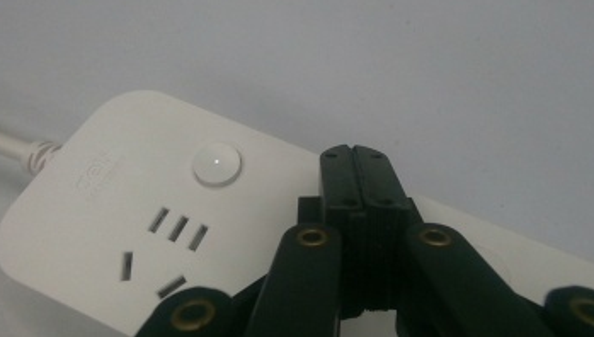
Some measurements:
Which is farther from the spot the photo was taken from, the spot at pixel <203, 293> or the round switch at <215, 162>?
The round switch at <215, 162> is further away.
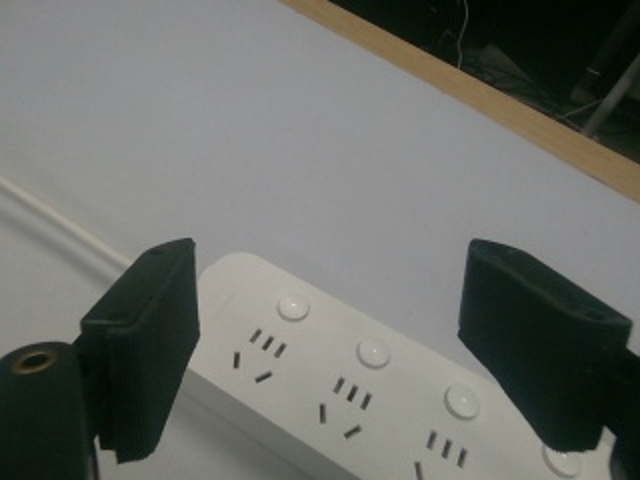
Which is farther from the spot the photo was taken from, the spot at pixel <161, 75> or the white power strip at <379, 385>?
The spot at pixel <161, 75> is further away.
